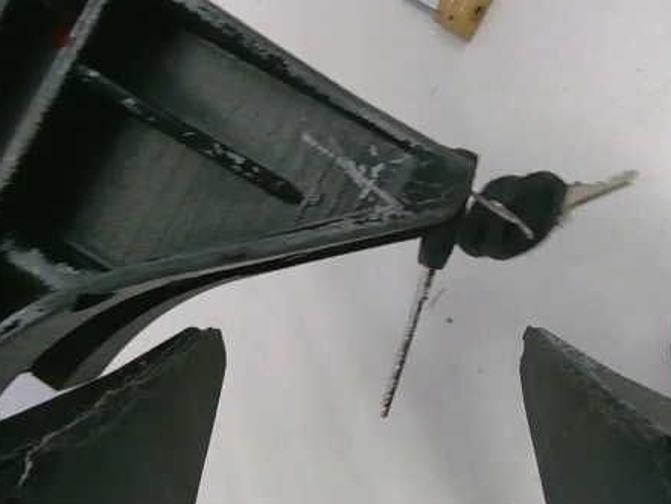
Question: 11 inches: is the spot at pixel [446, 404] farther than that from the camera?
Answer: Yes.

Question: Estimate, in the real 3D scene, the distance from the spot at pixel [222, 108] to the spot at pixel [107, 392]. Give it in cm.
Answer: That's roughly 6.0 centimetres.

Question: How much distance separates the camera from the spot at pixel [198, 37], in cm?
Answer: Roughly 12.4 centimetres from the viewpoint.

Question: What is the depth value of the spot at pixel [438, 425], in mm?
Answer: About 357 millimetres.

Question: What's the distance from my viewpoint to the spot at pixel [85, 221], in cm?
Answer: Around 12.7 centimetres.

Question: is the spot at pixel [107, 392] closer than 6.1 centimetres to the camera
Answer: No.

